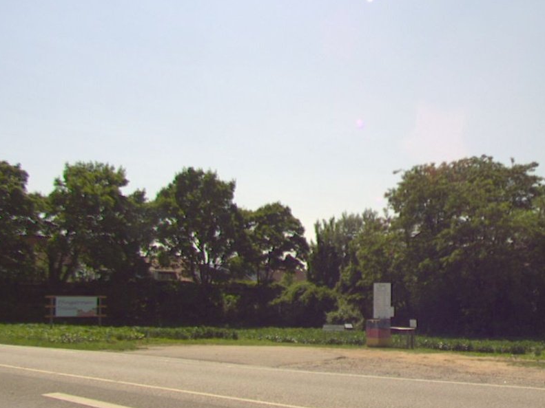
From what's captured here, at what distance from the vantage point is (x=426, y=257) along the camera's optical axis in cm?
5108

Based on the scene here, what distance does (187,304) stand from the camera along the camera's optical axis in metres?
67.1

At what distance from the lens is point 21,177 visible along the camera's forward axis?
58.7 meters

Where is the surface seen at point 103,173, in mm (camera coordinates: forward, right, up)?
(64184, -14333, 2400)

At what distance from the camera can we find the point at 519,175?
52750 mm

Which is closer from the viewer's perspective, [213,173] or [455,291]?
[455,291]

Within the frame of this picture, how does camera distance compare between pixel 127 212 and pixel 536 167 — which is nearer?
pixel 536 167

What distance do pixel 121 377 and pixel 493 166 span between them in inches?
1821

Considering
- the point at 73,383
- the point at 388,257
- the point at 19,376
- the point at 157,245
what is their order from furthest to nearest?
the point at 157,245 → the point at 388,257 → the point at 19,376 → the point at 73,383

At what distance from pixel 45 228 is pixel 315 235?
28.8 metres

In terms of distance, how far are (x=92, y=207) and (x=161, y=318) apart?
13.7m

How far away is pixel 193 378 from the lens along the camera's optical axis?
12318 mm

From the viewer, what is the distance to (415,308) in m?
57.7

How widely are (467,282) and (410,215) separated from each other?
310 inches

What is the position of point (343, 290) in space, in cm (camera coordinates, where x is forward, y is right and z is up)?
(6988, 733, -858)

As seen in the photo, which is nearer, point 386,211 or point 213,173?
point 386,211

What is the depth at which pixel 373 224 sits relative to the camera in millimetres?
71430

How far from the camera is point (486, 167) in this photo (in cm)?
5704

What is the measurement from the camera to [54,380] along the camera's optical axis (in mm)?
12297

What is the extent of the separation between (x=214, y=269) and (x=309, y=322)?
35.7 feet

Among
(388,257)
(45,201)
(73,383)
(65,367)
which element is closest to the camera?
(73,383)

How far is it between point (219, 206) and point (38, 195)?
1587cm

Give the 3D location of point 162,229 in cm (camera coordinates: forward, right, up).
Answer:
(7421, -1101, -269)
